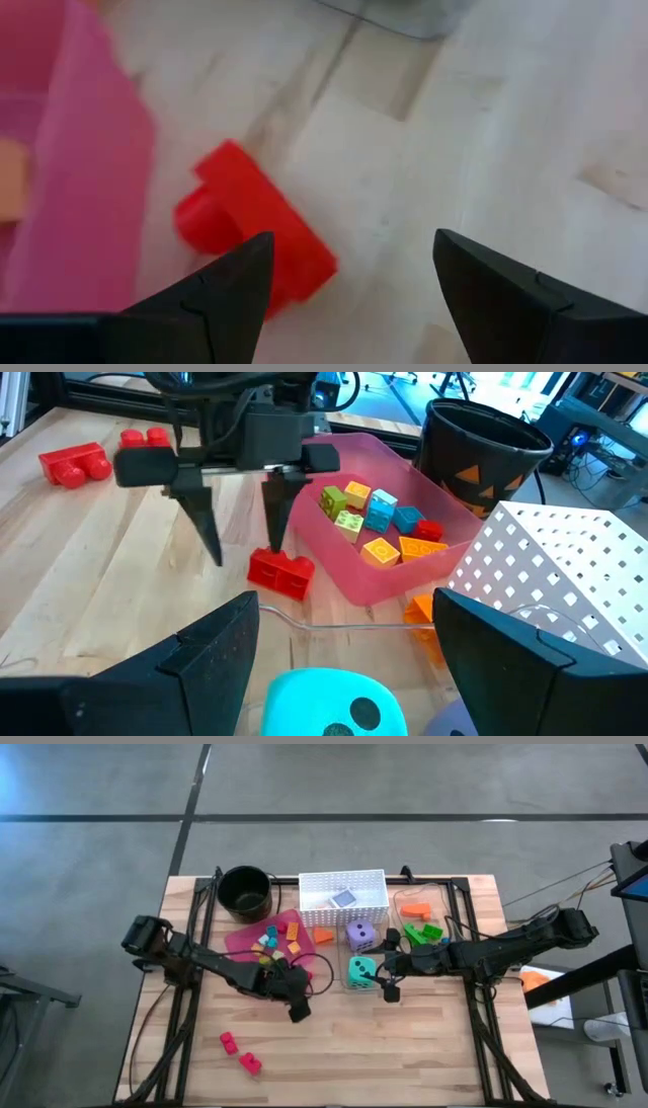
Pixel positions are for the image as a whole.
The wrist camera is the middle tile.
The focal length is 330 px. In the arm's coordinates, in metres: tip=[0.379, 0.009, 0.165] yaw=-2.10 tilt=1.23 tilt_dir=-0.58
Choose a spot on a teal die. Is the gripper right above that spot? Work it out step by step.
Teal die: pixel (324, 700)
Spot straight below the gripper: (314, 726)
Offset right in the picture ~ 0.004 m
Offset up in the picture ~ 0.014 m
Picture right, in the arm's axes = (cos(yaw), sin(yaw)) = (cos(-2.10), sin(-2.10)) = (-0.505, -0.863)
Picture up, in the arm's axes = (-sin(yaw), cos(yaw)) = (0.863, -0.505)
Move = offset right * picture right + offset up * picture up = 0.004 * (-0.505, -0.863) + 0.014 * (0.863, -0.505) = (0.010, -0.011) m
Target = tip + move = (0.379, 0.009) + (0.010, -0.011) = (0.389, -0.002) m
Length of the move = sqrt(0.010**2 + (-0.011)**2) = 0.015 m
Lined up (within 0.02 m)? 0.015 < 0.02, so yes
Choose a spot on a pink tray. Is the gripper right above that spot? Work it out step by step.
Pink tray: pixel (348, 578)
Spot straight below the gripper: (314, 726)
Offset right in the picture ~ 0.038 m
Offset up in the picture ~ 0.166 m
Picture right, in the arm's axes = (cos(yaw), sin(yaw)) = (cos(-2.10), sin(-2.10)) = (-0.505, -0.863)
Picture up, in the arm's axes = (-sin(yaw), cos(yaw)) = (0.863, -0.505)
Move = offset right * picture right + offset up * picture up = 0.038 * (-0.505, -0.863) + 0.166 * (0.863, -0.505) = (0.124, -0.117) m
Target = tip + move = (0.379, 0.009) + (0.124, -0.117) = (0.503, -0.108) m
Length of the move = sqrt(0.124**2 + (-0.117)**2) = 0.170 m
Lined up (within 0.02 m)? 0.170 >= 0.02, so no
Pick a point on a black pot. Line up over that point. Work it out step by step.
Black pot: pixel (486, 458)
Spot straight below the gripper: (314, 726)
Offset right in the picture ~ 0.204 m
Offset up in the picture ~ 0.319 m
Picture right, in the arm's axes = (cos(yaw), sin(yaw)) = (cos(-2.10), sin(-2.10)) = (-0.505, -0.863)
Picture up, in the arm's axes = (-sin(yaw), cos(yaw)) = (0.863, -0.505)
Move = offset right * picture right + offset up * picture up = 0.204 * (-0.505, -0.863) + 0.319 * (0.863, -0.505) = (0.172, -0.337) m
Target = tip + move = (0.379, 0.009) + (0.172, -0.337) = (0.551, -0.328) m
Length of the move = sqrt(0.172**2 + (-0.337)**2) = 0.378 m
Lined up before moving (within 0.02 m)? 0.378 >= 0.02, so no
